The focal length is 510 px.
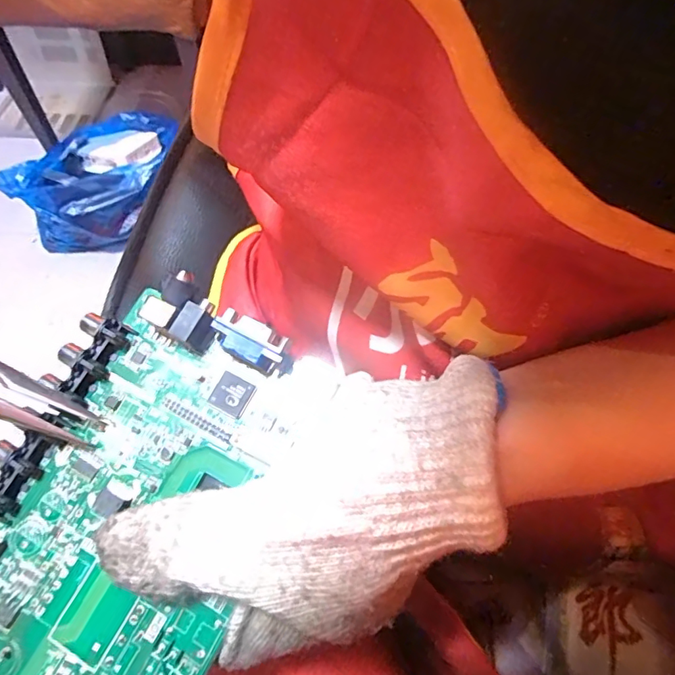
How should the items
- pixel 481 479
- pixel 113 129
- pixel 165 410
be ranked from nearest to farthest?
pixel 481 479, pixel 165 410, pixel 113 129

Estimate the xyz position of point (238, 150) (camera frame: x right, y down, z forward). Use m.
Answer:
(-0.033, -0.062, 0.172)

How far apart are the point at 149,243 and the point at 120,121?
0.892 m

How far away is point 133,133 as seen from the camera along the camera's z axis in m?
1.115

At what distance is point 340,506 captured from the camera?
14.1 cm

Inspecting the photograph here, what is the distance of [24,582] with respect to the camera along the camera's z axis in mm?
176

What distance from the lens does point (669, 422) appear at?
17.0 centimetres

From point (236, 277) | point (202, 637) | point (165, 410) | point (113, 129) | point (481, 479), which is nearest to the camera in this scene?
point (481, 479)

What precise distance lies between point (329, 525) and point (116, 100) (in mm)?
1543

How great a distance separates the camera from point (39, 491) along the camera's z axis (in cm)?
18.6

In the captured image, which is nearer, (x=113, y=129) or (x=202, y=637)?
(x=202, y=637)

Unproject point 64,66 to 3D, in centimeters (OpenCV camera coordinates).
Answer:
(-72.3, -71.8, 137.4)

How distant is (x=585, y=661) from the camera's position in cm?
24.5

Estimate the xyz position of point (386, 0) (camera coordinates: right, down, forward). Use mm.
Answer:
(12, -83, 129)

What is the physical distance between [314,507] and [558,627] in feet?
0.604

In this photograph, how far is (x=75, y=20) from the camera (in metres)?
0.910

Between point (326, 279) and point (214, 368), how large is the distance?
81 mm

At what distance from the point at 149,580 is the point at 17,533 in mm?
60

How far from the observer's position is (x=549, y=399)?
0.538ft

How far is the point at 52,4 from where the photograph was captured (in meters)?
0.899

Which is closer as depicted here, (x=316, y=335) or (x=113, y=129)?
(x=316, y=335)

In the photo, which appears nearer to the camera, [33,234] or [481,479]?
[481,479]

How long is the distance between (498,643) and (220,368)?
199 millimetres
